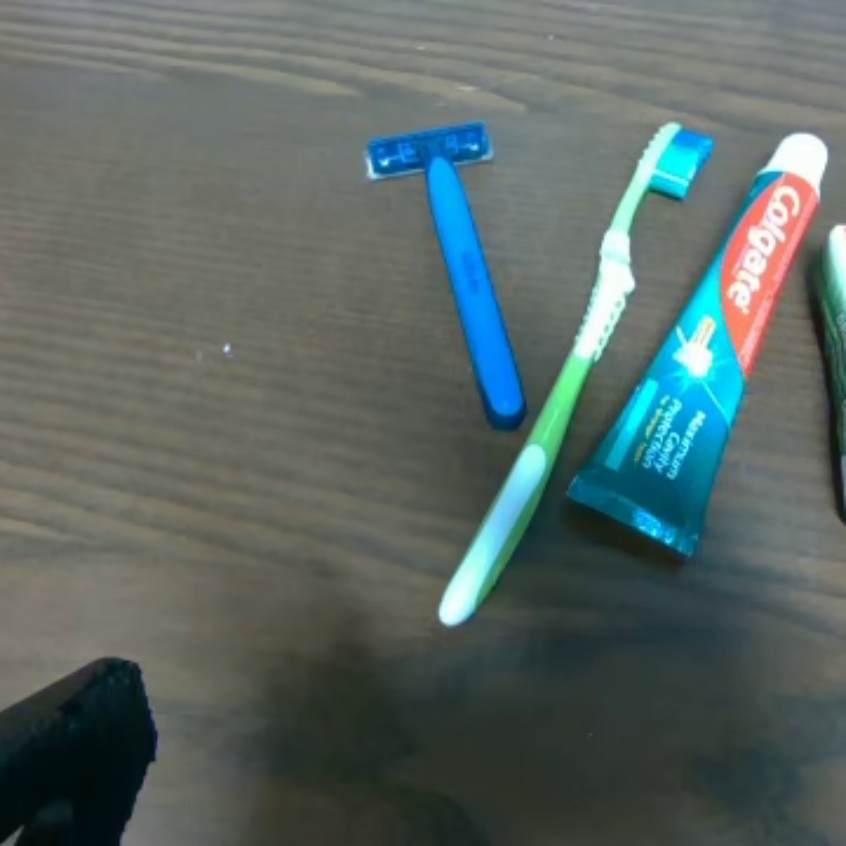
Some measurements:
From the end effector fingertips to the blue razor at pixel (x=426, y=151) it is 0.20 meters.
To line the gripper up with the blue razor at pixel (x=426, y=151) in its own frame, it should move 0.02 meters left and 0.04 meters up.
